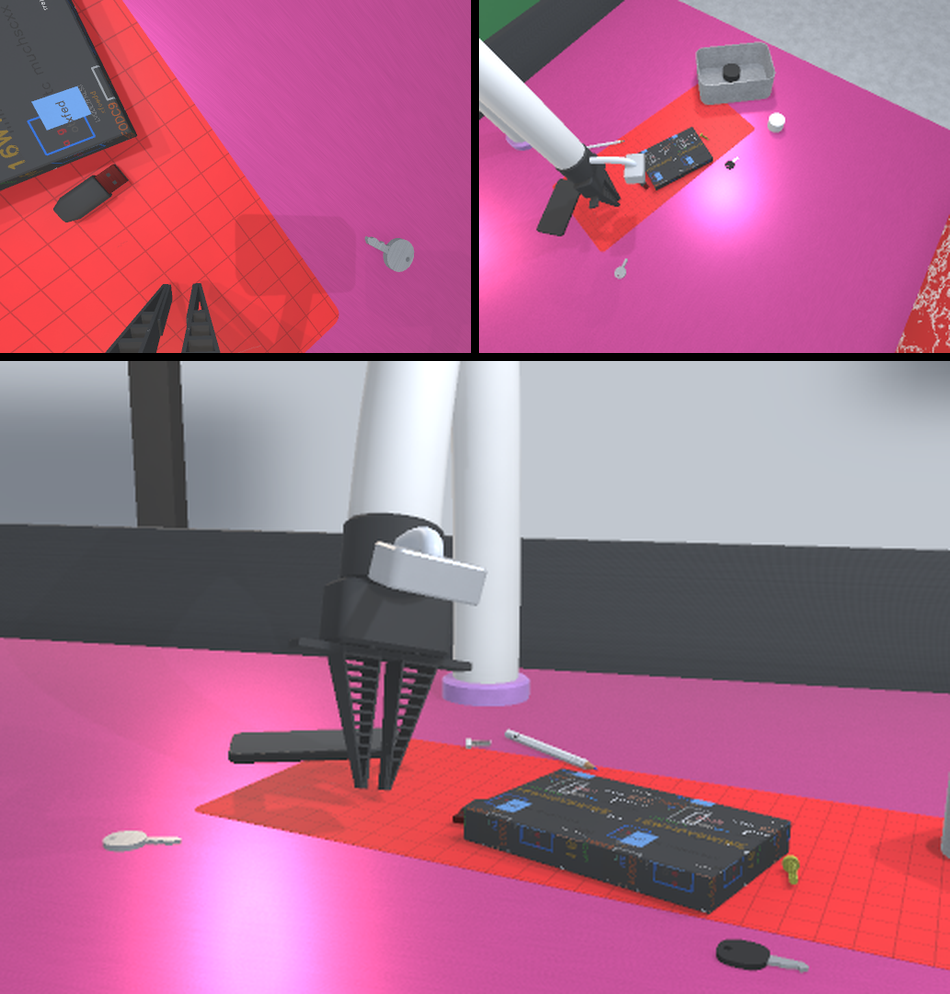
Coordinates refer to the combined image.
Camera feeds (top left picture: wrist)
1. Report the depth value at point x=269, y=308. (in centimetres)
About 16.9 centimetres.
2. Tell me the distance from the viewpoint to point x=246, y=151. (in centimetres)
Roughly 15.9 centimetres.
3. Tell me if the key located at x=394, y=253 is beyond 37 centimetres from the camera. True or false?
false
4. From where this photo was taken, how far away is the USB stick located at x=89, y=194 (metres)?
It's 0.130 metres away.
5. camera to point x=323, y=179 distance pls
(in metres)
Somewhere near 0.174 metres.
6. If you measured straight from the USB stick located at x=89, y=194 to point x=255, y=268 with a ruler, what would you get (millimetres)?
Estimated: 111 millimetres.
